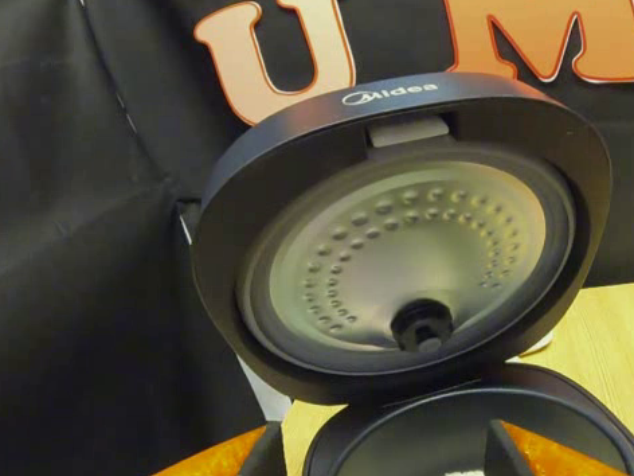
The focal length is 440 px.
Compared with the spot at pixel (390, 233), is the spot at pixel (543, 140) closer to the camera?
Yes

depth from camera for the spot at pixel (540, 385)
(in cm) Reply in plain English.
Roughly 28.1 cm from the viewpoint.

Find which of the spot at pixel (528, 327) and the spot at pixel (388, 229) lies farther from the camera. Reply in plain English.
the spot at pixel (528, 327)

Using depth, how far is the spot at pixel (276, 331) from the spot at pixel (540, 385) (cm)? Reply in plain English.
That's roughly 20.8 cm.

